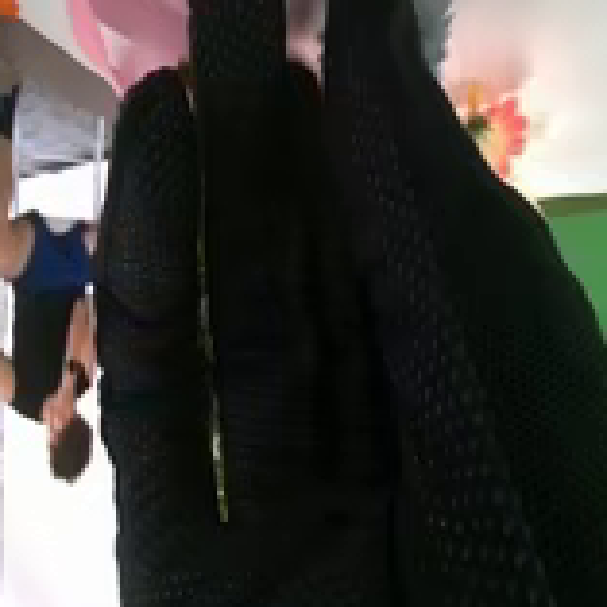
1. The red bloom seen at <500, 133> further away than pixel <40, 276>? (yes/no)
No
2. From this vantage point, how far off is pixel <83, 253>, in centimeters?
Relative to the camera, pixel <83, 253> sits at a depth of 222.3cm.
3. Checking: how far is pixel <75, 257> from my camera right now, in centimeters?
The distance from the camera to pixel <75, 257> is 219.1cm.
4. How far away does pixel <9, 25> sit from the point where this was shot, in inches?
Pixel <9, 25> lies at roughly 5.6in from the camera.
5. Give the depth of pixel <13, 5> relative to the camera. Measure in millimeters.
Measured from the camera, pixel <13, 5> is 136mm away.
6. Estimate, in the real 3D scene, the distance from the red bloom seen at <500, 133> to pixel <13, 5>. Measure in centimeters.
The real-world distance between the red bloom seen at <500, 133> and pixel <13, 5> is approximately 17.8cm.
